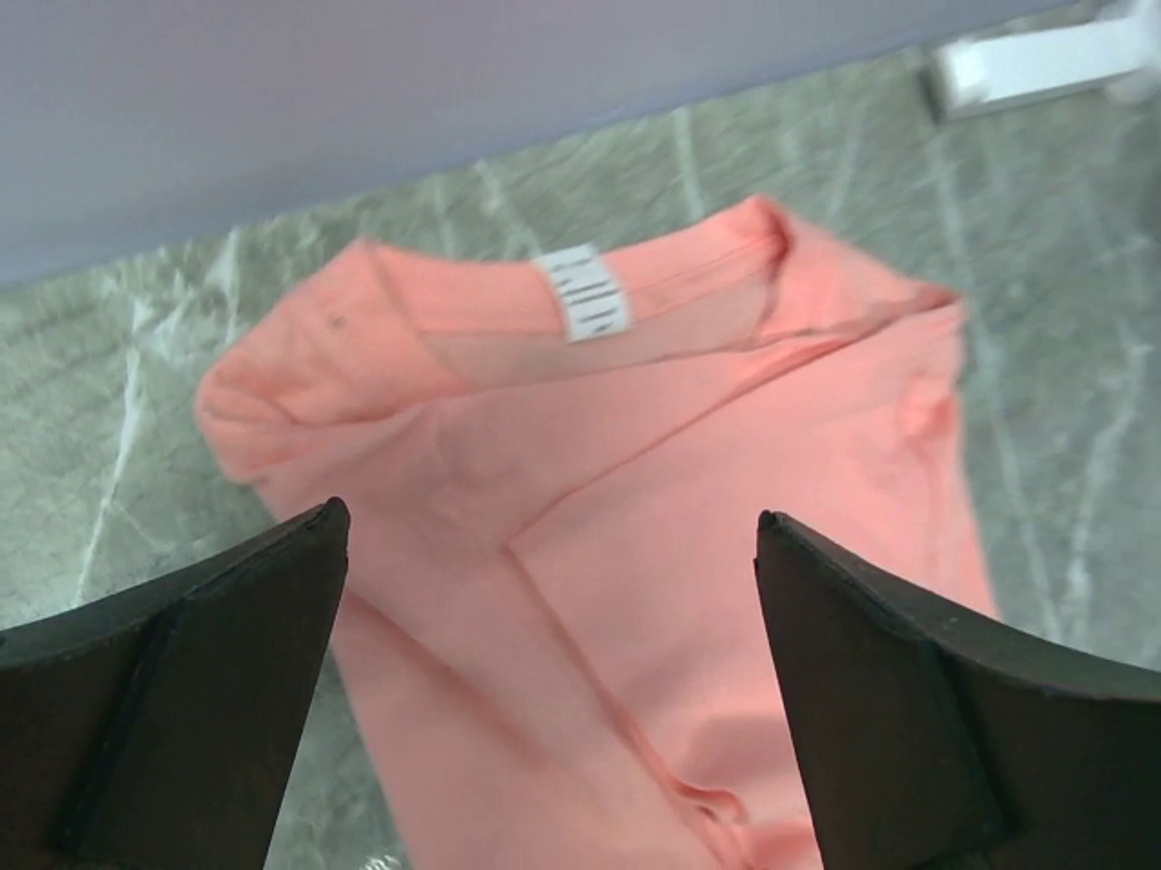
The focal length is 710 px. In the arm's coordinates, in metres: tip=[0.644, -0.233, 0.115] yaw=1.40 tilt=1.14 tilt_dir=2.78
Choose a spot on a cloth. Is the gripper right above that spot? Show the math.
Cloth: pixel (554, 653)
Where the gripper would land: (457, 547)
Gap right in the picture ≈ 0.035 m
Gap up in the picture ≈ -0.033 m
Picture right, in the arm's axes = (cos(yaw), sin(yaw)) = (cos(1.40), sin(1.40)) = (0.170, 0.985)
Picture up, in the arm's axes = (-sin(yaw), cos(yaw)) = (-0.985, 0.170)
Move = gap right · picture right + gap up · picture up = 0.035 · (0.170, 0.985) + (-0.033) · (-0.985, 0.170) = (0.038, 0.029) m
Target = tip + move = (0.644, -0.233) + (0.038, 0.029) = (0.682, -0.204) m
Length of the move = √(0.038² + 0.029²) = 0.048 m
Lined up (within 0.02 m)? 0.048 ≥ 0.02, so no
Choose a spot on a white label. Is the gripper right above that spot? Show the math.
White label: pixel (594, 303)
Where the gripper would land: (457, 547)
Gap right in the picture ≈ 0.043 m
Gap up in the picture ≈ 0.089 m
Picture right, in the arm's axes = (cos(yaw), sin(yaw)) = (cos(1.40), sin(1.40)) = (0.170, 0.985)
Picture up, in the arm's axes = (-sin(yaw), cos(yaw)) = (-0.985, 0.170)
Move = gap right · picture right + gap up · picture up = 0.043 · (0.170, 0.985) + 0.089 · (-0.985, 0.170) = (-0.080, 0.057) m
Target = tip + move = (0.644, -0.233) + (-0.080, 0.057) = (0.564, -0.176) m
Length of the move = √((-0.080)² + 0.057²) = 0.098 m
Lined up (within 0.02 m)? 0.098 ≥ 0.02, so no
